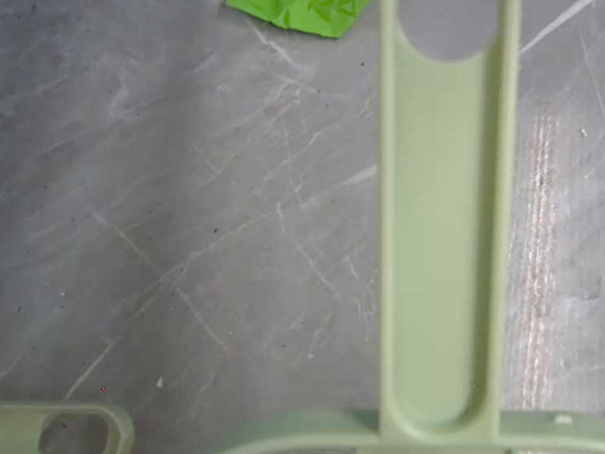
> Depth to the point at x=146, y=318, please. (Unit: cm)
Approximately 22.4 centimetres
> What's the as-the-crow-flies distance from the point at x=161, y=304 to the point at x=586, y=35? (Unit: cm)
Approximately 21.6 centimetres
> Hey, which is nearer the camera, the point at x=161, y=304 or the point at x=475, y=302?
The point at x=475, y=302
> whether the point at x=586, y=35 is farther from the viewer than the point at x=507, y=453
Yes
